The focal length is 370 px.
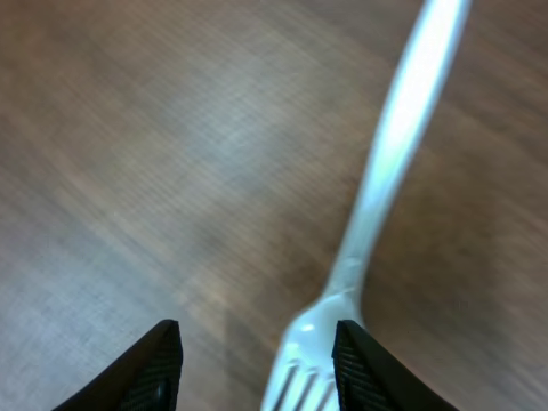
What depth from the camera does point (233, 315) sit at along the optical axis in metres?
0.138

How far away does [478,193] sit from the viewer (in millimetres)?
129

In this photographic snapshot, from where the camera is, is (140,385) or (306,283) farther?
(306,283)

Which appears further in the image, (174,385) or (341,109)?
(341,109)

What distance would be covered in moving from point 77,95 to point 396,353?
153 millimetres

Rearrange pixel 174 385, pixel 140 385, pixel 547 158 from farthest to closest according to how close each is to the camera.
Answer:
pixel 547 158
pixel 174 385
pixel 140 385

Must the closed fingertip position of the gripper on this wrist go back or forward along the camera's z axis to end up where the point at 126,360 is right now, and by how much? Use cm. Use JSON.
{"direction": "back", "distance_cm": 2.6}

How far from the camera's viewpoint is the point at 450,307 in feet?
0.431

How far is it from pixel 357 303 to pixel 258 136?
0.070 metres

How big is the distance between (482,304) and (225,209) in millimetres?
96

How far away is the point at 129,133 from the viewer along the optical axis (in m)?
0.137

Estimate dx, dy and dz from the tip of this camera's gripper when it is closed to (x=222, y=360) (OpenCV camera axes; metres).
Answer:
(-0.015, 0.025, 0.044)

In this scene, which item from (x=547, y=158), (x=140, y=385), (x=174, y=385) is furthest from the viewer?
(x=547, y=158)

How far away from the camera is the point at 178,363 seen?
0.094m

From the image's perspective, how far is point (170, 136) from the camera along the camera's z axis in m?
0.136

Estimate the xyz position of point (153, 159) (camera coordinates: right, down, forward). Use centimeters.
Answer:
(-4.5, -1.7, 13.7)

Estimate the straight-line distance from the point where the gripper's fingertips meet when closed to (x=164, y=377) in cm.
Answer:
2.5

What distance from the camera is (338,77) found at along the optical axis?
131 millimetres

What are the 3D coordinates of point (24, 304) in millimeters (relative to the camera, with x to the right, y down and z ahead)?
(-101, 40, 145)

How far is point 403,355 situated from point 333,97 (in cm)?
9.5

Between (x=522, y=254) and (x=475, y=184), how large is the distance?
0.029 meters

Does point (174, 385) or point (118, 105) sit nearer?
point (174, 385)

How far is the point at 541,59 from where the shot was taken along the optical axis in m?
0.125

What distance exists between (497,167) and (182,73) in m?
0.115

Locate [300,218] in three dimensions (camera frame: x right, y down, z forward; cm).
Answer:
(0.9, 0.5, 13.4)

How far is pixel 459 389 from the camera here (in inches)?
5.22

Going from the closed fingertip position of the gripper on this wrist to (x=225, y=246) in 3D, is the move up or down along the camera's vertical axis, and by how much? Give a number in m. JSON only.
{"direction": "up", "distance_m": 0.019}
